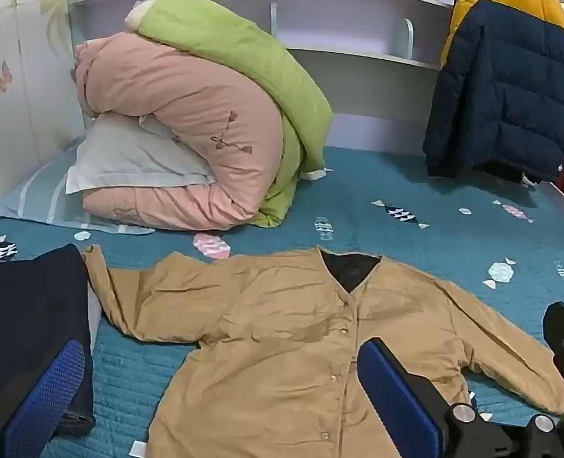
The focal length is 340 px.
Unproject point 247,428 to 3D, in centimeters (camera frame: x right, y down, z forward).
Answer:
(-3.4, 24.2, 35.7)

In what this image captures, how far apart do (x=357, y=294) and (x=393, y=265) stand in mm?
120

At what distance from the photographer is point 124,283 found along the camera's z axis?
575mm

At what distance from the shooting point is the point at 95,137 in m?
0.699

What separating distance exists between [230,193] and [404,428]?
66.0 centimetres

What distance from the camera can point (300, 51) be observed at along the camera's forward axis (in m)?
1.091

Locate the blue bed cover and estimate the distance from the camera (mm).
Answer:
(467,243), 819 mm

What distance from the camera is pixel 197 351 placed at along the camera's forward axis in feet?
1.542

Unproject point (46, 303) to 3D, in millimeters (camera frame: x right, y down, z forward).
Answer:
(-354, 113, 413)

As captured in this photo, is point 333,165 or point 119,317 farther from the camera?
point 333,165

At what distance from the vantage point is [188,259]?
1.951 feet

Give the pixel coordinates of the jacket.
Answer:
(275, 385)

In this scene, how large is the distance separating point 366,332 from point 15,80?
110.8cm

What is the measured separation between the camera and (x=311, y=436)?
1.202 ft

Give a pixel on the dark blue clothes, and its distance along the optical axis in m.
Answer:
(22,331), 0.368 m

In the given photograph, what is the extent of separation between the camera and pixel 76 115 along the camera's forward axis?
1.055 metres

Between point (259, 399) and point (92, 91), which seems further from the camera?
point (92, 91)

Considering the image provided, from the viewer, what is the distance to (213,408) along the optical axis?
1.227ft

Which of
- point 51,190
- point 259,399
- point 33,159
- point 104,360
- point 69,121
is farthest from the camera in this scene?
point 69,121

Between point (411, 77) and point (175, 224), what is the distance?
1014mm
